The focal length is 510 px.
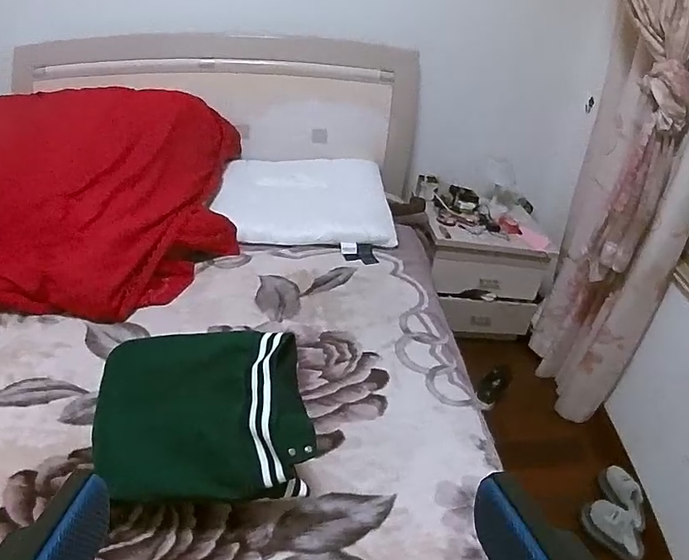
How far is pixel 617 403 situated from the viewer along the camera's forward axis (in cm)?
148.5

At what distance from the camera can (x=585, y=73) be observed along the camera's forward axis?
161.4 centimetres

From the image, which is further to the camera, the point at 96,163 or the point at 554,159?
the point at 554,159

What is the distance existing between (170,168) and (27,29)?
79.9 cm

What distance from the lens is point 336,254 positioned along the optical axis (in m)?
1.373

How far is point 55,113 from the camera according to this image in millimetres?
1152

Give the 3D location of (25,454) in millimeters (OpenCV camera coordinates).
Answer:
(-555, 297, 718)

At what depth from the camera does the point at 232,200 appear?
1354mm

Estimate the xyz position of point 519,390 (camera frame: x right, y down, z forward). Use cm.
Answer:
(60.3, 36.2, 162.6)

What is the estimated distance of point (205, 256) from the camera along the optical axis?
1240 millimetres

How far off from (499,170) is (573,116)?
0.387 m

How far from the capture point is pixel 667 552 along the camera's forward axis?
3.653 feet

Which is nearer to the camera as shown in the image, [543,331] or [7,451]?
[7,451]

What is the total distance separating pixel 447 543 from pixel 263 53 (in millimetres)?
1387

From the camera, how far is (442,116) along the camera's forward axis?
1.657 m

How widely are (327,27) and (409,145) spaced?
0.472m

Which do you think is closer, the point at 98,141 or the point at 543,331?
the point at 98,141
